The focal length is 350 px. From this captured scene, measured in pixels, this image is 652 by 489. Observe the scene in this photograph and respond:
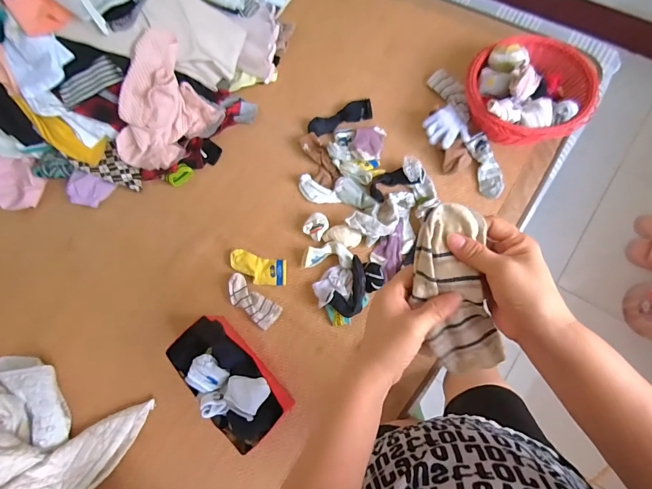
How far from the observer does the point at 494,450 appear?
35.8 centimetres

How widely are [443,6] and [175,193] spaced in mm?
920

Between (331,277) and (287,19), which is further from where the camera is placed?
(287,19)

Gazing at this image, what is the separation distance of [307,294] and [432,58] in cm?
71.3

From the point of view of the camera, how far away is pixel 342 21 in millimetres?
1015

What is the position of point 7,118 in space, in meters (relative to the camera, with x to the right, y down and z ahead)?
(-0.849, -0.335, 0.922)

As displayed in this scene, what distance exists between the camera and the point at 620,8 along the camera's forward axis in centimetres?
126.3

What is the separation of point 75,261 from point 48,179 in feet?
0.868

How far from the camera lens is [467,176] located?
0.860 m

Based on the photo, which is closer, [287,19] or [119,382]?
[119,382]

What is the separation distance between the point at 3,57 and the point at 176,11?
410mm

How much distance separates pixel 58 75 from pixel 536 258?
1067mm

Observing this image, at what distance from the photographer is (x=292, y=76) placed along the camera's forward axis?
979 mm

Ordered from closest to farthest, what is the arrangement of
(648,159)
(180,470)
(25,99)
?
(180,470)
(25,99)
(648,159)

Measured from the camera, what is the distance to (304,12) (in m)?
1.026

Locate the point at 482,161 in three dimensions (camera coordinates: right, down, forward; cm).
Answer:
(38.1, -20.1, 84.3)

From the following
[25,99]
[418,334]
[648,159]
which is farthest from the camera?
[648,159]

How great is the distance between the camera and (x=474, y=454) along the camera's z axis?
35.3 centimetres

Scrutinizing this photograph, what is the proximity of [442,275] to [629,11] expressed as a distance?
1.624m

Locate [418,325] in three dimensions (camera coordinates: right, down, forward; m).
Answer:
(0.088, 0.076, 0.326)

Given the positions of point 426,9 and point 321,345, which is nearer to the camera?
point 321,345

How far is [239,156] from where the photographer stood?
3.132 ft

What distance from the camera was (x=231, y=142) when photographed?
96.1 cm
